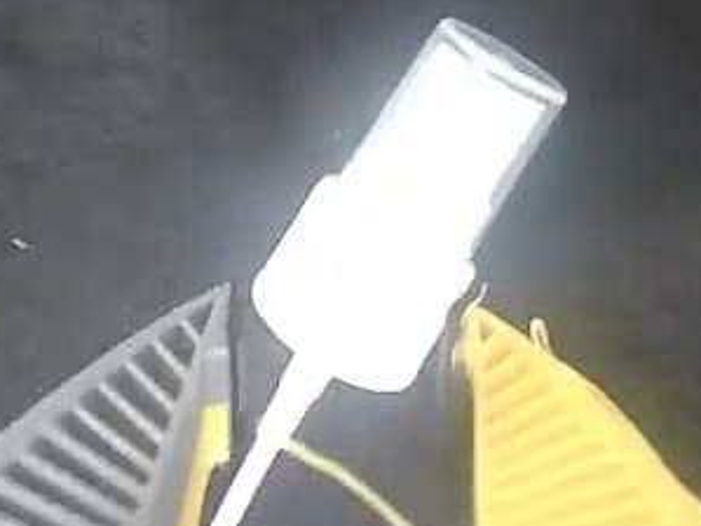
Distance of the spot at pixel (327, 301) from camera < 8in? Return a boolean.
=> true
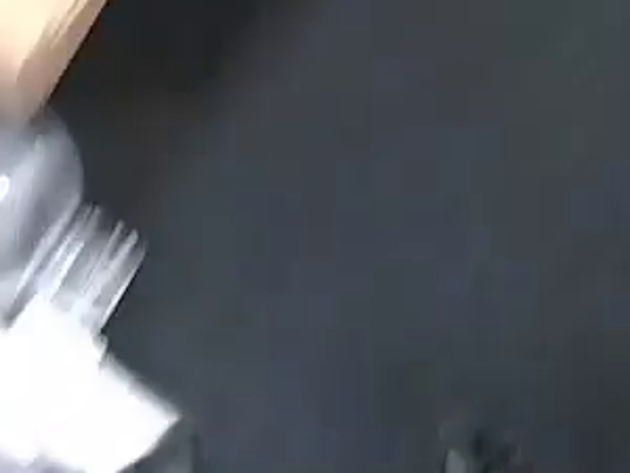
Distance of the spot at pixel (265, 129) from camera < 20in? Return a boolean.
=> true
